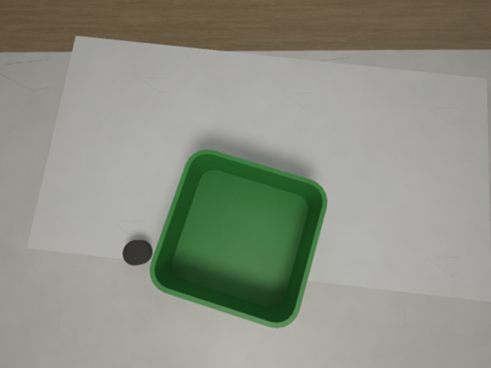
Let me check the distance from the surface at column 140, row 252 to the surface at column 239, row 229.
about 93 mm
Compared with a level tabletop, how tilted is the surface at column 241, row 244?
about 0 deg
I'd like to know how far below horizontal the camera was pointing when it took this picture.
about 80 deg
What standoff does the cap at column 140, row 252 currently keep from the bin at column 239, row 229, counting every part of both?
about 17 mm
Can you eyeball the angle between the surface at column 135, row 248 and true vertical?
about 90 deg
